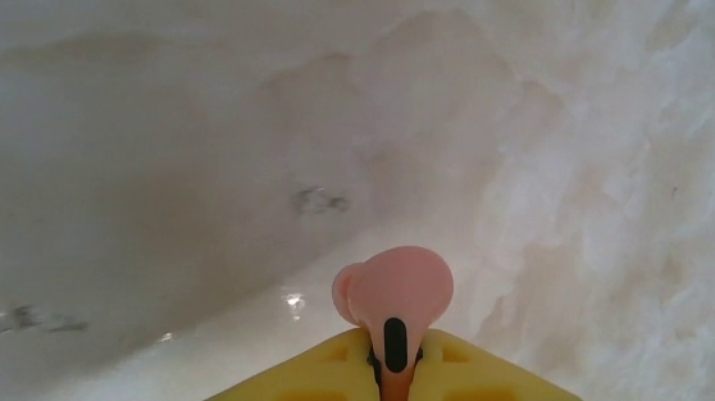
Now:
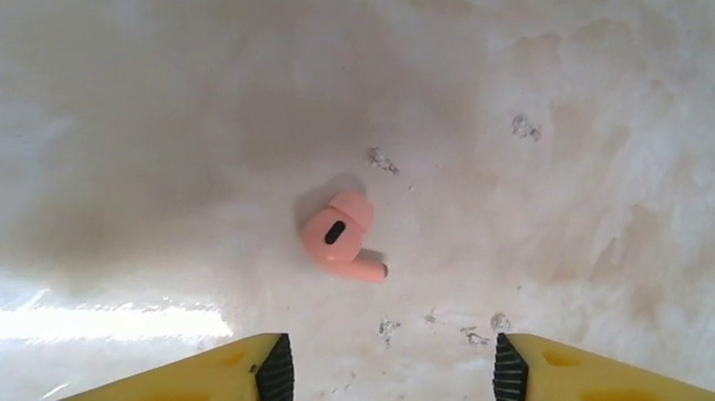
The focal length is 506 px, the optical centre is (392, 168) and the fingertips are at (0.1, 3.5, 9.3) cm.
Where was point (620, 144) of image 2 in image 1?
[489, 178]
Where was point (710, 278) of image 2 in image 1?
[643, 296]
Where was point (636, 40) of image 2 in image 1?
[486, 31]
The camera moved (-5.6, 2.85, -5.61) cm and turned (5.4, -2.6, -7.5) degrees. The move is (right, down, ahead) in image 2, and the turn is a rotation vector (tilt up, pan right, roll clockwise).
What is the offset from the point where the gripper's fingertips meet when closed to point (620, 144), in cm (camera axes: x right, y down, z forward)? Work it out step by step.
In image 1: (489, 178)
Lens distortion: small
Corrected for the turn = (489, 178) rotated by (-5.4, 2.6, 7.5) degrees = (508, 241)
Shift in x = 508 - 620 = -112 px
Pixels from centre = 508 - 392 = 116 px
Depth = (focal length × move right - pixels from centre × move ahead) / shift = (506 × (-5.6) - 116 × (-5.61)) / (-112) = (-2833.6 - (-650.76)) / (-112) = -2182.84 / (-112) = 19.5 cm
Right of the camera = (x - centre x) × depth / focal length = (620 - 392) × 19.5 / 506 = 8.8 cm
Down from the camera = (y - centre y) × depth / focal length = (144 - 168) × 19.5 / 506 = -0.9 cm
From the fingertips = (right, down, depth) - fingertips = (8.8, -0.9, 19.5) - (0.1, 3.5, 9.3) = (8.7, -4.4, 10.2) cm
Between the fingers? no
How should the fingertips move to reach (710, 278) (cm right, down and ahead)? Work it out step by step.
In image 1: (643, 296)
Lens distortion: small
Corrected for the turn = (643, 296) rotated by (-5.4, 2.6, 7.5) degrees = (658, 387)
Shift in y = 387 - 278 = 109 px
Pixels from centre = 387 - 168 = 219 px
Depth = (focal length × move down - pixels from centre × move ahead) / shift = (506 × 2.85 - 219 × (-5.61)) / 109 = (1442.1 - (-1228.59)) / 109 = 2670.69 / 109 = 24.5 cm
Right of the camera ≈ 15.6 cm
Down from the camera ≈ 5.4 cm
From the fingertips = (right, down, depth) - fingertips = (15.6, 5.4, 24.5) - (0.1, 3.5, 9.3) = (15.5, 1.9, 15.2) cm
Between the fingers? no
